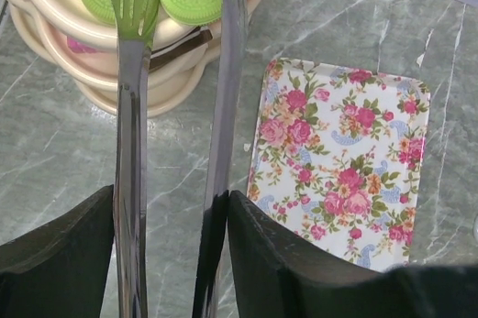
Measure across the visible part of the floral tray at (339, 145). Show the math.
Physical size ~ 21.0 cm
Edge pixels: (253, 152), (419, 177)
Size in the image = sqrt((419 - 253)**2 + (177 - 152)**2) = 168 px
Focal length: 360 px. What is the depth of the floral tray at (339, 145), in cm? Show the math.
Distance = focal length * physical size / size in the image = 360 * 21.0 / 168 = 45.0 cm
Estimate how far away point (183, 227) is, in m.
0.442
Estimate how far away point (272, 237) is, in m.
0.092
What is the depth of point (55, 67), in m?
0.430
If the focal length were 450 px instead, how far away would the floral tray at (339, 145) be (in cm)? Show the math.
Distance = focal length * physical size / size in the image = 450 * 21.0 / 168 = 56.2 cm
